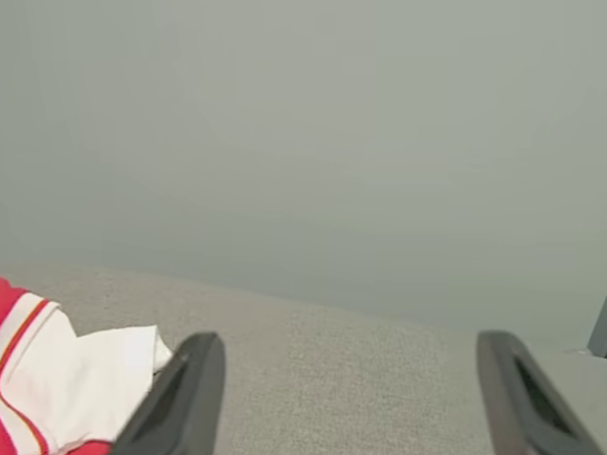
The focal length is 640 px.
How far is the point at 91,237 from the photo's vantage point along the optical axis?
2.557 ft

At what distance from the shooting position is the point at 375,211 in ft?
2.397

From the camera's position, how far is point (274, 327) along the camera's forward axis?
432 millimetres

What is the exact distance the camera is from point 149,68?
0.704 metres

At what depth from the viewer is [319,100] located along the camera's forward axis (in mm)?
695

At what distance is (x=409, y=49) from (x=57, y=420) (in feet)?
1.690

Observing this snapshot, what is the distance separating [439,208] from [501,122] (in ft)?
0.379

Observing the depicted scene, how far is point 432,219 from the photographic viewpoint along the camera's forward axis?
72.6cm

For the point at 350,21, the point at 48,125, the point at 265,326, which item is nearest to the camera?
the point at 265,326

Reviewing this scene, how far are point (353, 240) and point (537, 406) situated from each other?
661 millimetres

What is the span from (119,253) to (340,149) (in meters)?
0.290

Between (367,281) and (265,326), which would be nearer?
(265,326)

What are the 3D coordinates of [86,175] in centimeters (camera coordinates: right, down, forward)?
(-24.2, -5.6, 75.3)

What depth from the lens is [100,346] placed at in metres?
0.339

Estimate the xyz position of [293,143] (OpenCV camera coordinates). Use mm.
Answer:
(-8, -90, 715)

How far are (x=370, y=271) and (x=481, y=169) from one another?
0.575ft

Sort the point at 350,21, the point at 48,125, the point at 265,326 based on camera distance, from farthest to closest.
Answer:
the point at 48,125 > the point at 350,21 > the point at 265,326

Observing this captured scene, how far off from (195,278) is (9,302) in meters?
0.440

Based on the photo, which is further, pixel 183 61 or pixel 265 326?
pixel 183 61

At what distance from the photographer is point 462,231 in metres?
0.727

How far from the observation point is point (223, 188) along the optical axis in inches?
29.15

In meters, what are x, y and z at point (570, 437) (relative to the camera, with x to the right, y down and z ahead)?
(0.033, 0.026, 0.076)
